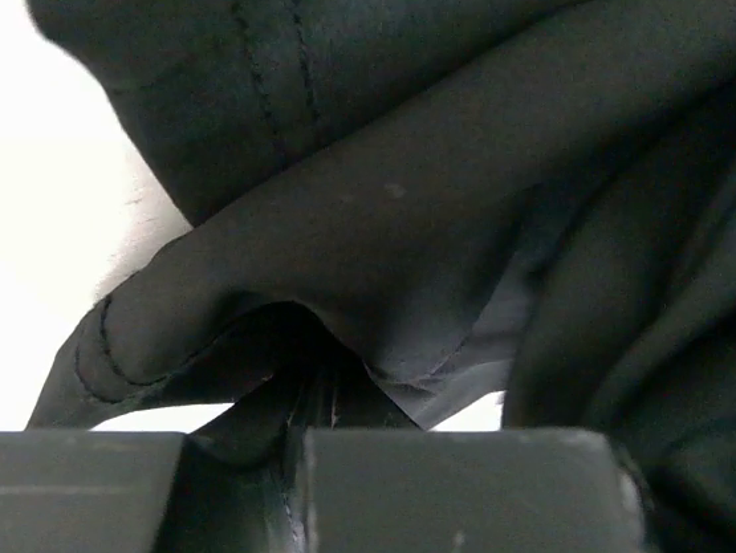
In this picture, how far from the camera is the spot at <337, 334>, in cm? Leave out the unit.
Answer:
11.8
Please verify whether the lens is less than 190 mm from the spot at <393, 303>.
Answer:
Yes.
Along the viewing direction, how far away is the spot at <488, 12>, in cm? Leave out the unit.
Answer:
9.0
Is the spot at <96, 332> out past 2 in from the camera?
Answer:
Yes.
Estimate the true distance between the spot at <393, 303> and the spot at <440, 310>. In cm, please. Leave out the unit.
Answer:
1.6
